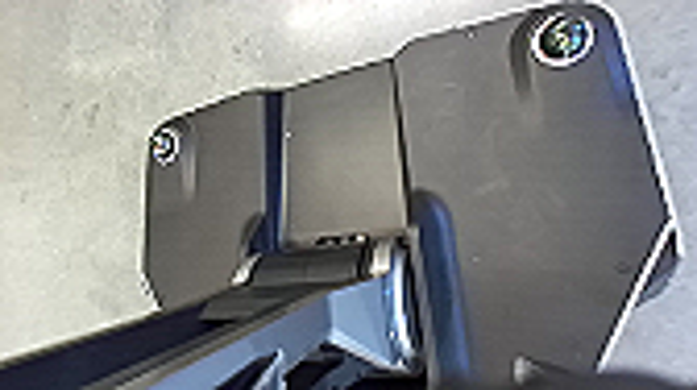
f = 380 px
### Which lies at the greater depth: pixel (309, 284) or pixel (690, 143)?
Between pixel (309, 284) and pixel (690, 143), the more distant from the lens is pixel (690, 143).

### how far is pixel (379, 18) from pixel (68, 288) in real life
Measure in m.
Straight-line distance, pixel (68, 288) to pixel (379, 18): 1.060 m.

### Looking at this photo, is pixel (68, 288) or pixel (304, 134) farther from where the picture was taken?
Of pixel (68, 288) and pixel (304, 134), the more distant from the viewpoint is pixel (68, 288).

### Measured from the camera, is pixel (184, 367) farther than pixel (379, 18)?
No.

### Estimate depth: pixel (603, 346). Measure in m.
The image puts pixel (603, 346) at a depth of 0.332 m.

